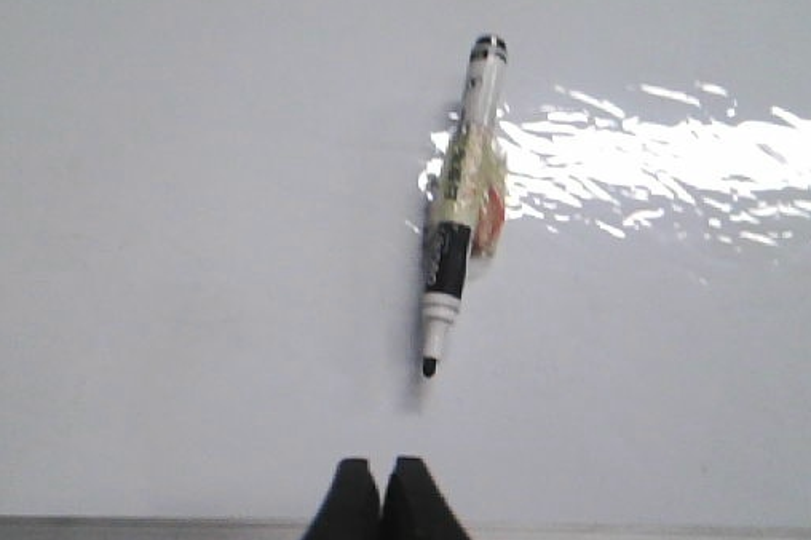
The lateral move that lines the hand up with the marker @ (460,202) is 0.033 meters to the right.
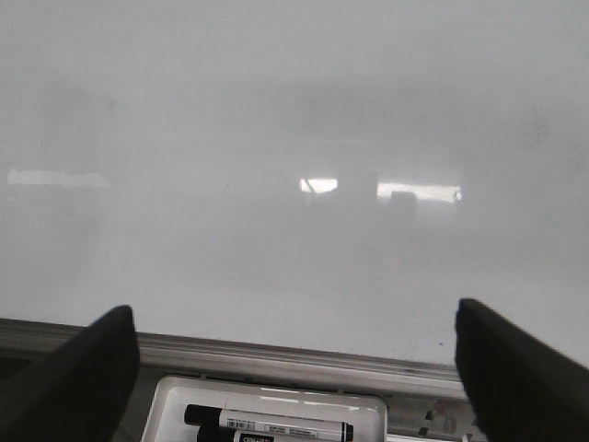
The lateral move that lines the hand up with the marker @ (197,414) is 0.085 meters to the left.
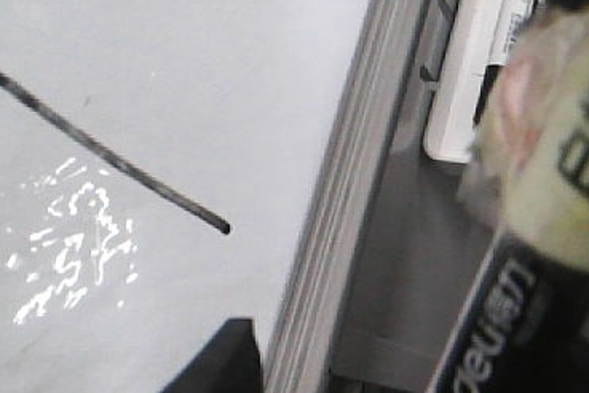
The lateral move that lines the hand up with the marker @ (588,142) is 0.021 meters to the right.
